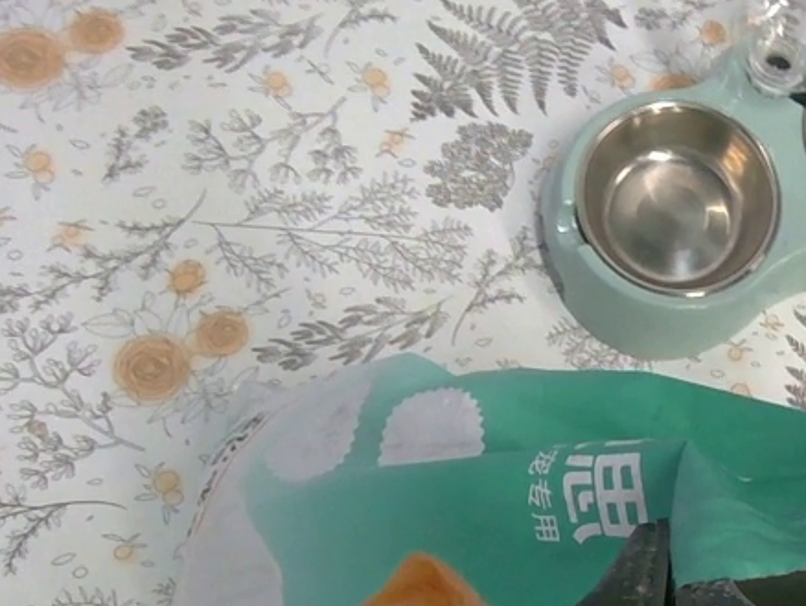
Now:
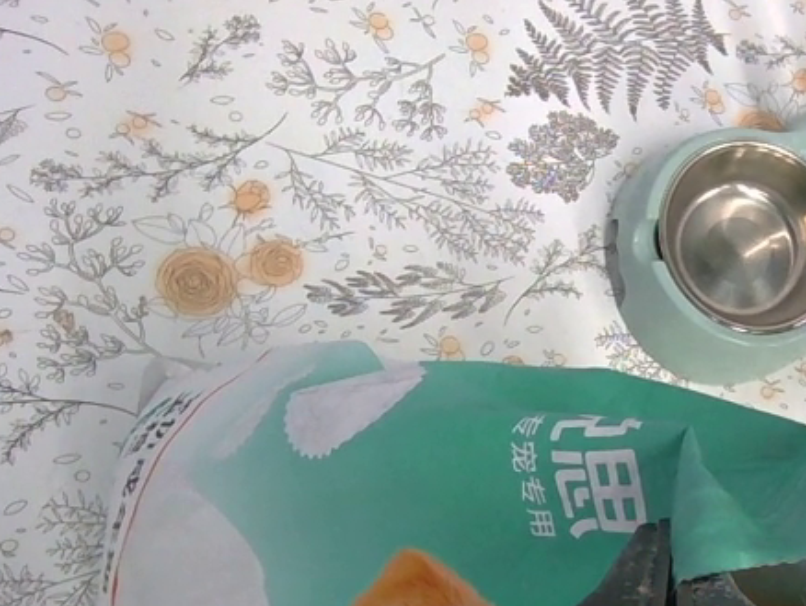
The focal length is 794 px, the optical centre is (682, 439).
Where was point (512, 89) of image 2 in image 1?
[417, 114]
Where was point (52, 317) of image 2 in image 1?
[26, 430]
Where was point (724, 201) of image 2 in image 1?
[645, 172]
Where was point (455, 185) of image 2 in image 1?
[379, 219]
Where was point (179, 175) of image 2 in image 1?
[117, 272]
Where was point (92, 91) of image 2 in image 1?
[25, 212]
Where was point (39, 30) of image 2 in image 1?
out of view
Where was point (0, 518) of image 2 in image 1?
out of view
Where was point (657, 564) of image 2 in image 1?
on the gripper
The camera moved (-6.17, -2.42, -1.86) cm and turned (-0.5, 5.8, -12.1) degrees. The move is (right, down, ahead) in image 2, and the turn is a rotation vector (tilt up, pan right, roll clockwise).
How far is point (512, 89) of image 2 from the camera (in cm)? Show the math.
Same point in image 1: (417, 114)
Lens distortion: small
Corrected for the turn = (417, 114) rotated by (0.5, -5.8, 12.1) degrees = (403, 35)
Parallax in x = 403 − 512 = -109 px
Pixels from centre = 403 − 682 = -279 px
Depth = (focal length × move right − pixels from centre × move ahead) ÷ parallax = (794 × (-6.17) − (-279) × (-1.86)) ÷ (-109) = (-4898.98 − 518.94) ÷ (-109) = -5417.92 ÷ (-109) = 49.7 cm
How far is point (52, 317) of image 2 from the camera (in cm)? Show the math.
Same point in image 1: (26, 430)
Lens distortion: too large to triangulate
Depth ≈ 40.7 cm
